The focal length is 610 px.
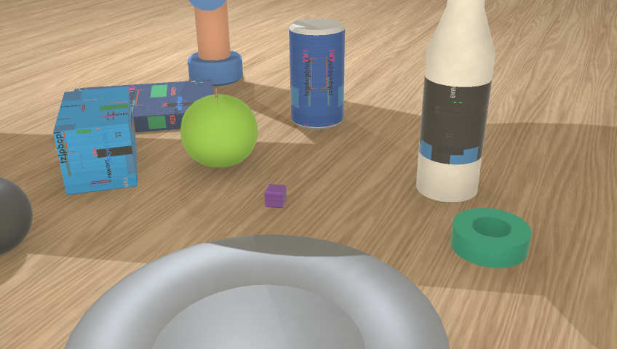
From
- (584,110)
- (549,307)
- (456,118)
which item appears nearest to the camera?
(549,307)

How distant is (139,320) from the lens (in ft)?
1.384

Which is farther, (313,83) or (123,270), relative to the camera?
(313,83)

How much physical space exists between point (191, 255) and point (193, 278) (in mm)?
25

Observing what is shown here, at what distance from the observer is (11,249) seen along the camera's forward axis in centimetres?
50.1

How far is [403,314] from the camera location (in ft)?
1.378

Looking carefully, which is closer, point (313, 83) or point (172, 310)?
point (172, 310)

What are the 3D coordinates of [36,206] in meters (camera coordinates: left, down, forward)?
(0.260, 0.030, 0.585)

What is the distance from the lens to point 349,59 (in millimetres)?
1015

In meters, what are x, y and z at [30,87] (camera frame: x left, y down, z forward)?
(0.408, -0.128, 0.900)

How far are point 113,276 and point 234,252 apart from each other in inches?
3.82

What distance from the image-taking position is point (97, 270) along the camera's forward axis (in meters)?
0.490

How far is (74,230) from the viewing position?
1.786 ft

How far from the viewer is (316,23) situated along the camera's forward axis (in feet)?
2.357

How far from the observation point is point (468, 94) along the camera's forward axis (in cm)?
53.5

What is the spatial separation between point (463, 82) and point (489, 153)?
0.575 ft

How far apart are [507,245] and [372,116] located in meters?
0.336
